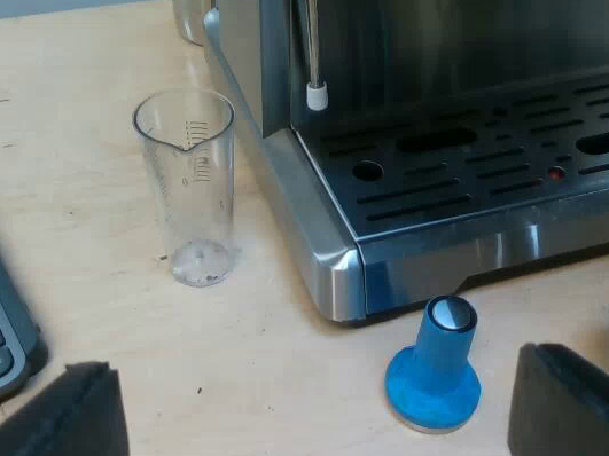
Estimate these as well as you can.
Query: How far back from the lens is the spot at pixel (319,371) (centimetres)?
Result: 39 centimetres.
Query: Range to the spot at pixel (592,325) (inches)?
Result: 16 inches.
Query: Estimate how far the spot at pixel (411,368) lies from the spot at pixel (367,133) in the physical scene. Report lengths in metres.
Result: 0.16 metres.
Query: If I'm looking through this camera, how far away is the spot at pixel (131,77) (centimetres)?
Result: 60 centimetres.
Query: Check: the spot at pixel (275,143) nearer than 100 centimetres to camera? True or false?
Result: True.
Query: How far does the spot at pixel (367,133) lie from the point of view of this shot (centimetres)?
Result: 46 centimetres.
